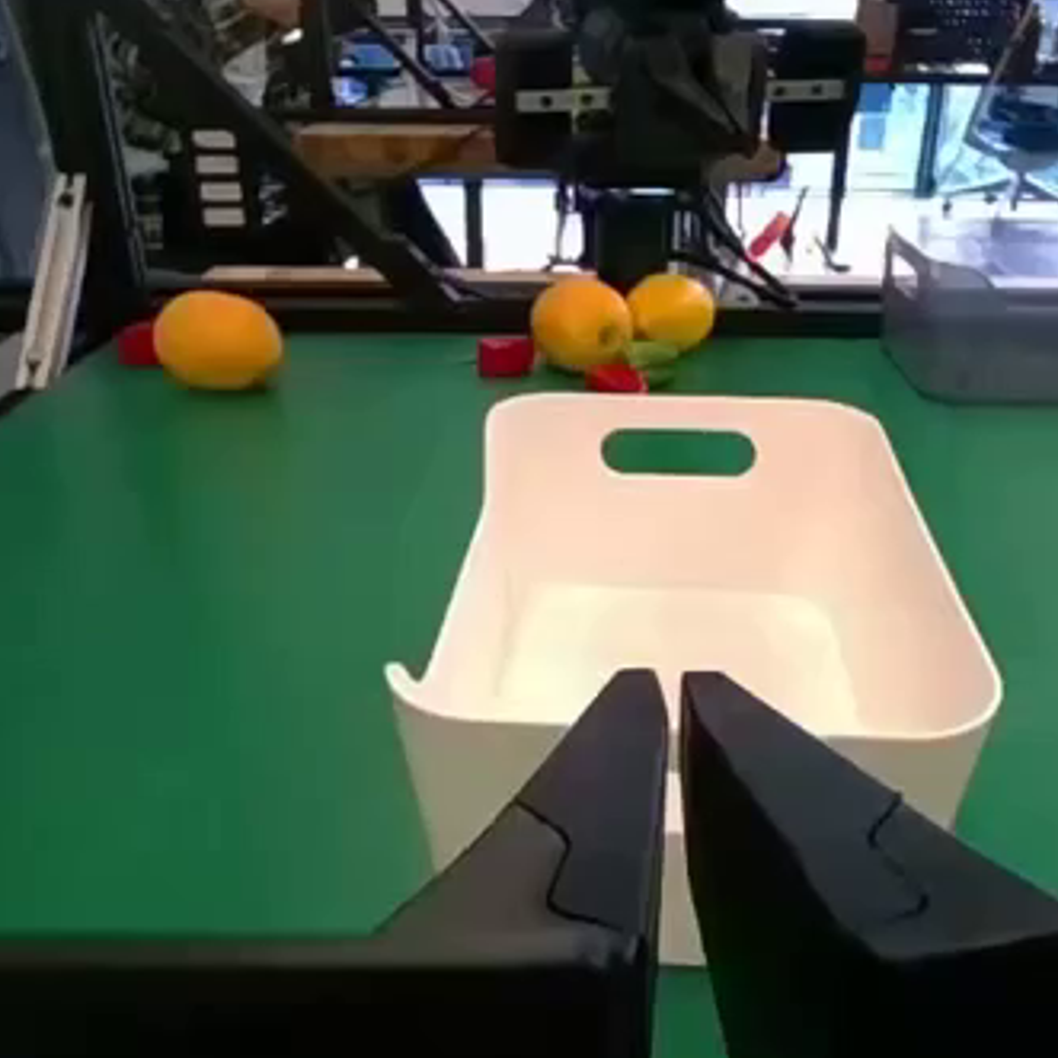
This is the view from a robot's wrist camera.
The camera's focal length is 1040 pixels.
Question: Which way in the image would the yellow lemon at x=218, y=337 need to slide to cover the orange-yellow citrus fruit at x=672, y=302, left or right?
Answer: Right

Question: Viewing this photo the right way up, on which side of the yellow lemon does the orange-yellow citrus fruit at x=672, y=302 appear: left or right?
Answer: Right

